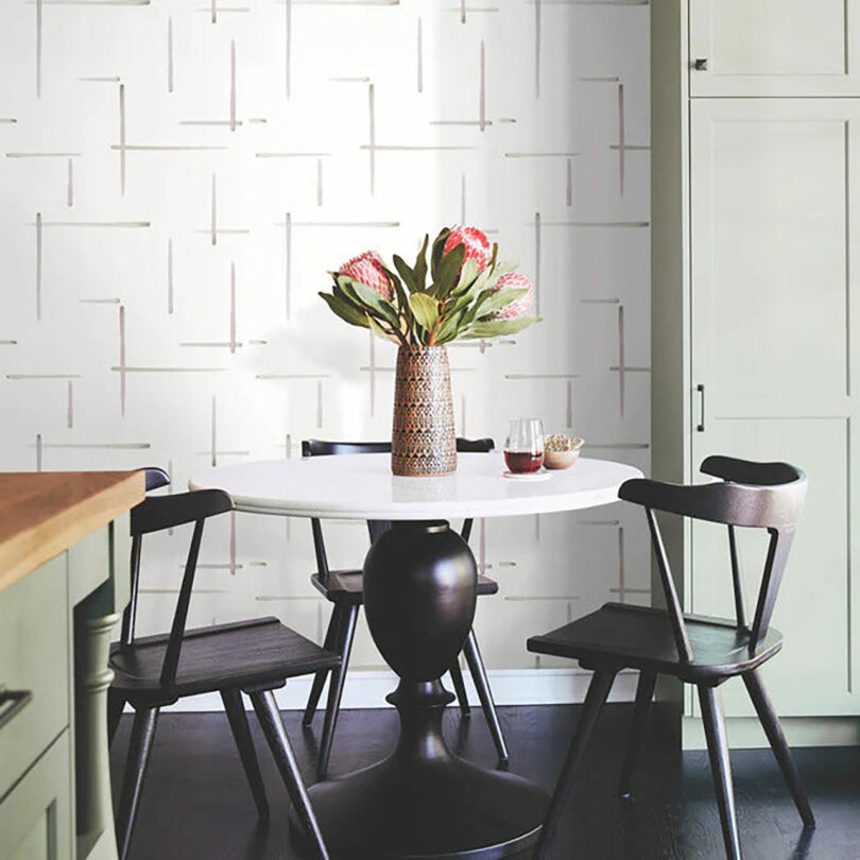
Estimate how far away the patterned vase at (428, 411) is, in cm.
217.6
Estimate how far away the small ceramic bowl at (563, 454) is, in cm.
231.8
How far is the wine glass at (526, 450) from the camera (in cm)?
216.8
